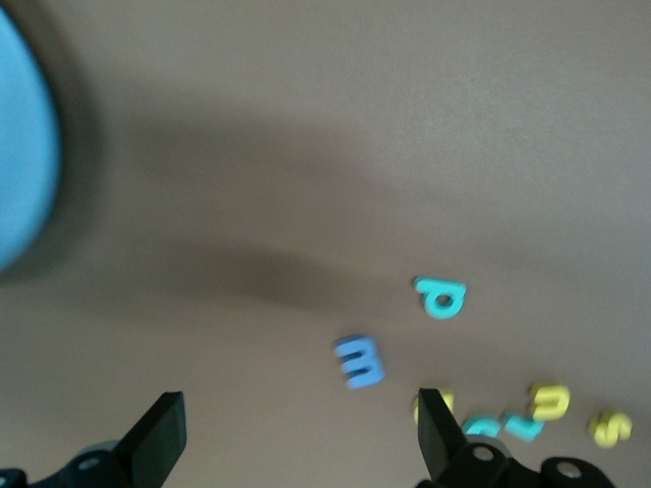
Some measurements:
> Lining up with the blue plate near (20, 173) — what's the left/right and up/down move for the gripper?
16.7 centimetres left, 10.0 centimetres up.
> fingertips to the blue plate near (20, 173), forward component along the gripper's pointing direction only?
6.9 centimetres.
